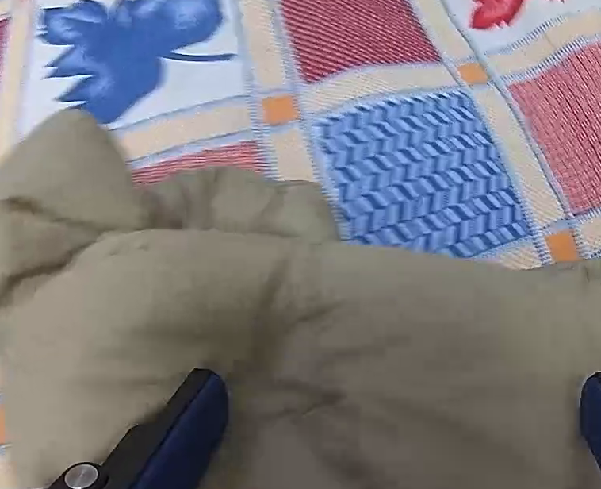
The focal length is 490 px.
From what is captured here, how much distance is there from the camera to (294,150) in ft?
0.824

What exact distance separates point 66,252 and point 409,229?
159mm

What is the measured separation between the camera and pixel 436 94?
0.267 m

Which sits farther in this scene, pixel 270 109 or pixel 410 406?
pixel 270 109

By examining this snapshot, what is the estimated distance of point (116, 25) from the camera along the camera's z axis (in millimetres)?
290

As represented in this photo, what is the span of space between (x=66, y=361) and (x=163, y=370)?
0.027 metres

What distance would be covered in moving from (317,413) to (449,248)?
13.2cm

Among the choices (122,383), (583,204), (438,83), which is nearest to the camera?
(122,383)

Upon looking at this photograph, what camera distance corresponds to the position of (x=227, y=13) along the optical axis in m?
0.292

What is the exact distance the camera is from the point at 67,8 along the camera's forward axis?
0.983 ft

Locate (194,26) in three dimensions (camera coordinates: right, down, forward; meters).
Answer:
(-0.073, -0.137, 0.288)

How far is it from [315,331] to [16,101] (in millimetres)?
267

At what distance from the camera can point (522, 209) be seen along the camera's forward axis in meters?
0.235

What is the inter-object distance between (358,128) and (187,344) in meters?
0.171

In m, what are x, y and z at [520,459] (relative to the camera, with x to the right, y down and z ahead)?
(0.054, 0.056, 0.108)

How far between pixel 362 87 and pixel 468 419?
205 mm

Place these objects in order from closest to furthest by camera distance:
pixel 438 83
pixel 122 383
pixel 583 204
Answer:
pixel 122 383, pixel 583 204, pixel 438 83

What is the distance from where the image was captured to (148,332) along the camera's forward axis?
11.8 centimetres

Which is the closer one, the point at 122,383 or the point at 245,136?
the point at 122,383

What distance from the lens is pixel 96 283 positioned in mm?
122

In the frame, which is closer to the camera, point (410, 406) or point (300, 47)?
point (410, 406)

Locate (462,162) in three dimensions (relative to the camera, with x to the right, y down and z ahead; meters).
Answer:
(0.085, -0.044, 0.247)

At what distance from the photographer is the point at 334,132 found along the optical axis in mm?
256
